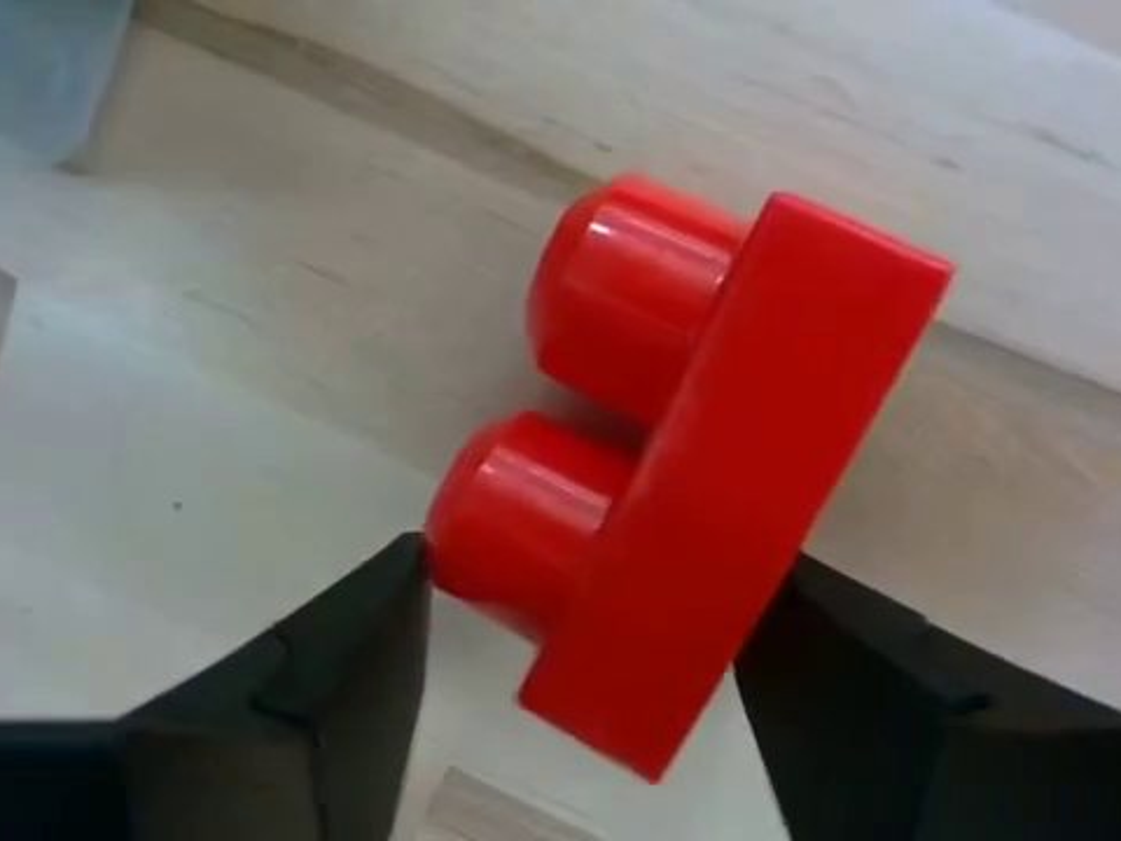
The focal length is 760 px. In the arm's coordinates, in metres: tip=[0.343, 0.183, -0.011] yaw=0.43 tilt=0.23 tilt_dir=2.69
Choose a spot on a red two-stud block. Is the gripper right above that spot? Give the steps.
Red two-stud block: at (699, 470)
Where the gripper would land: (576, 559)
Error right in the image ≈ 0.014 m
Error up in the image ≈ 0.019 m
Image right, in the arm's axes = (cos(yaw), sin(yaw)) = (cos(0.43), sin(0.43)) = (0.909, 0.417)
Image up, in the arm's axes = (-sin(yaw), cos(yaw)) = (-0.417, 0.909)
Move = error right × image right + error up × image up = 0.014 × (0.909, 0.417) + 0.019 × (-0.417, 0.909) = (0.005, 0.023) m
Goal = tip + move = (0.343, 0.183) + (0.005, 0.023) = (0.348, 0.206) m
Length of the move = √(0.005² + 0.023²) = 0.024 m
Lined up (within 0.02 m)? 0.024 ≥ 0.02, so no
